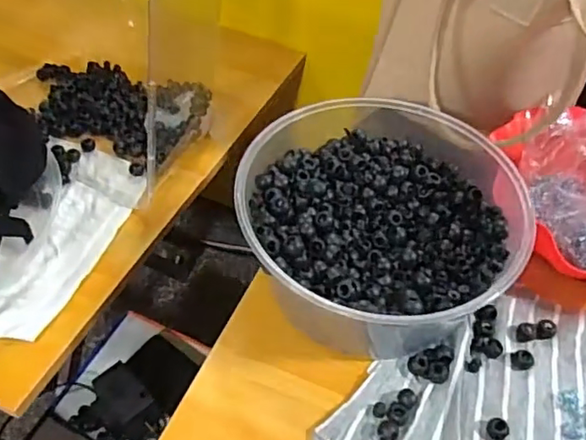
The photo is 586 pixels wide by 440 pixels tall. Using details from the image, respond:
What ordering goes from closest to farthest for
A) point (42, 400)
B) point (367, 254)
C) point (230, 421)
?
point (230, 421), point (367, 254), point (42, 400)

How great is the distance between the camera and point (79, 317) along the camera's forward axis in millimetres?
514

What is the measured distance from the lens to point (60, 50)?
2.571 feet

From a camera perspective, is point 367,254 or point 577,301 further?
point 577,301

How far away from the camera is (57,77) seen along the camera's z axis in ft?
2.398

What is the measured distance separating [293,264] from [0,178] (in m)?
0.255

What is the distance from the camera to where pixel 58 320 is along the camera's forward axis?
511mm

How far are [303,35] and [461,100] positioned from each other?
299 millimetres

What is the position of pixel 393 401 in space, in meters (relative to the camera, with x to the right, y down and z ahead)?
(0.075, 0.135, 0.431)

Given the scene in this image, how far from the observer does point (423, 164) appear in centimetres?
51.9

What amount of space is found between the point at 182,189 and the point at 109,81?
0.178 metres

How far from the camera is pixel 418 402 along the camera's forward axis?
0.437m

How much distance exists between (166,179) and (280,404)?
0.300 metres

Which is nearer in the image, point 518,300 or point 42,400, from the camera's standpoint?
point 518,300

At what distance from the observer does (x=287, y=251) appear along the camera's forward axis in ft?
1.392

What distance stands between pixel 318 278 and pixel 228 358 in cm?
9.7

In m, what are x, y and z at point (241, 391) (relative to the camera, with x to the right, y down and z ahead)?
(-0.039, 0.129, 0.435)

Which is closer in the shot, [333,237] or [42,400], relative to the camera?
[333,237]

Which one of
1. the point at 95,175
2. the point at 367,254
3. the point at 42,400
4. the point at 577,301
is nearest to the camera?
the point at 367,254

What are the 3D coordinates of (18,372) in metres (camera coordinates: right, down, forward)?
(-0.227, 0.126, 0.477)

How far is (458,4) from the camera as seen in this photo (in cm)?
53.3

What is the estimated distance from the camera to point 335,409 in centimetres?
43.0

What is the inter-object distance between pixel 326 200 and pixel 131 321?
0.496 meters
